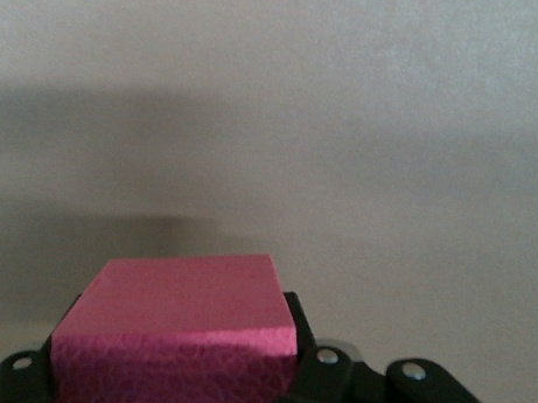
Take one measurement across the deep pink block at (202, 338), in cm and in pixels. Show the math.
Physical span ≈ 5.9 cm
Edge pixels: (53, 338), (295, 338)
Span in pixels = 295 − 53 = 242 px
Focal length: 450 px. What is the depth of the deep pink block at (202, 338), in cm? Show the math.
Distance = focal length × physical span / span in pixels = 450 × 5.9 / 242 = 11.0 cm
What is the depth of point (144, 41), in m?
0.22
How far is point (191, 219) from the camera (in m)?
0.23
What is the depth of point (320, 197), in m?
0.23
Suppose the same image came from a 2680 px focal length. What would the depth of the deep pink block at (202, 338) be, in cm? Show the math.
Distance = focal length × physical span / span in pixels = 2680 × 5.9 / 242 = 65.3 cm
